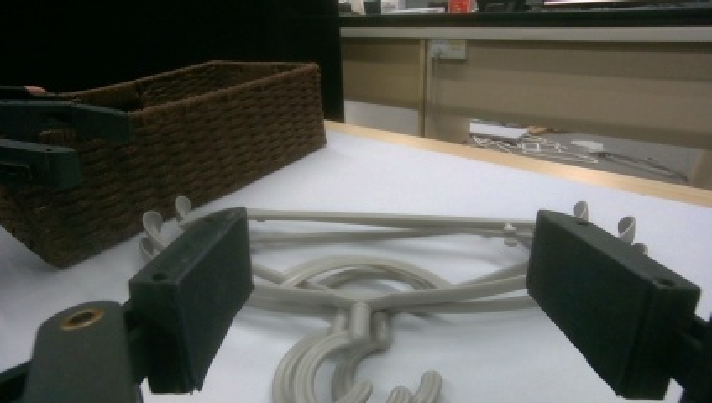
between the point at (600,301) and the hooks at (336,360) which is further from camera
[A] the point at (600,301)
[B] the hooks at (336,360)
B
